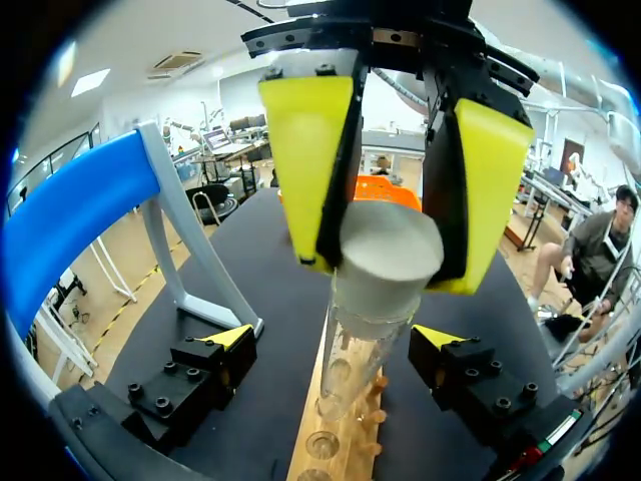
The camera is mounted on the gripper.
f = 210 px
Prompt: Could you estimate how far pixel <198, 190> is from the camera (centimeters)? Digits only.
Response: 98.1

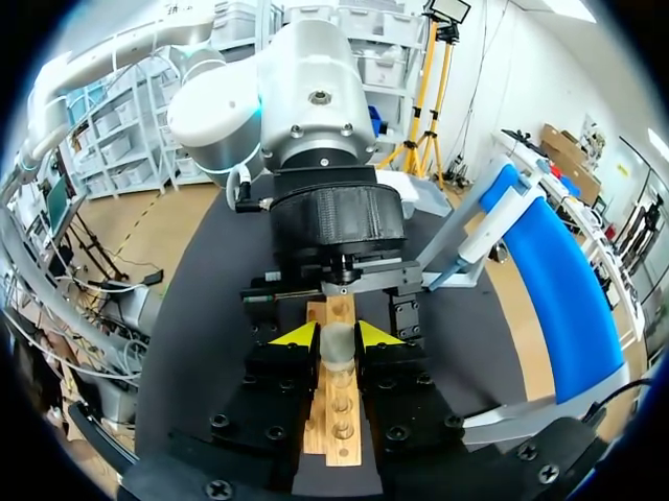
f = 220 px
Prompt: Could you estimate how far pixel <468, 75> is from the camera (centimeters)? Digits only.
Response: 146.6

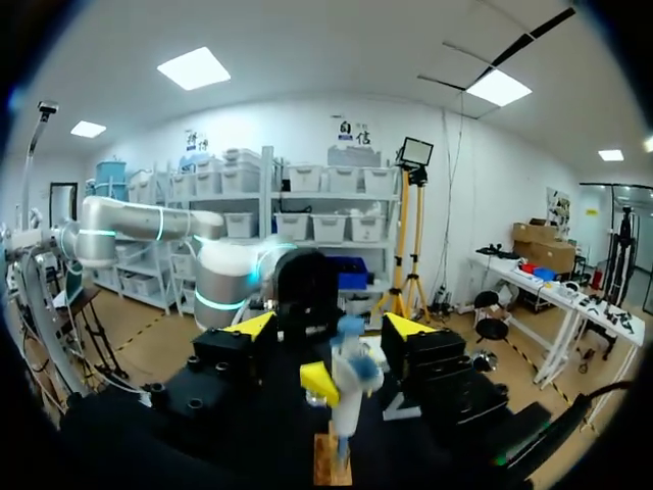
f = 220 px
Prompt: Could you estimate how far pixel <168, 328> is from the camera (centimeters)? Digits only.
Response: 169.8

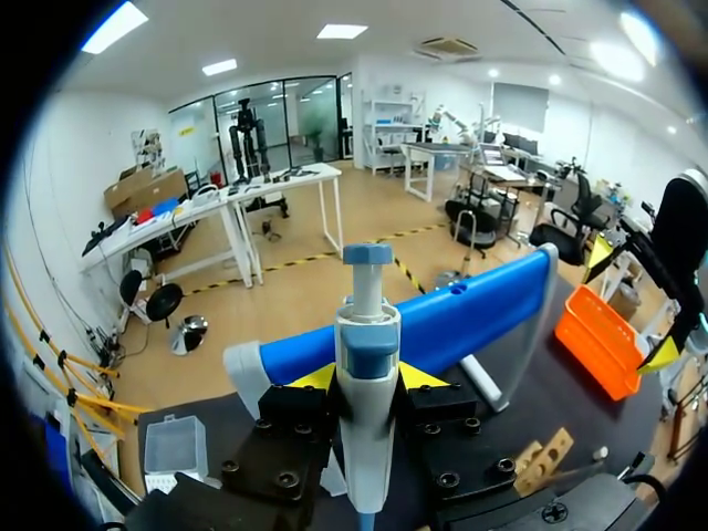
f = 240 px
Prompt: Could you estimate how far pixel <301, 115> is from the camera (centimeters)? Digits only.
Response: 427.4

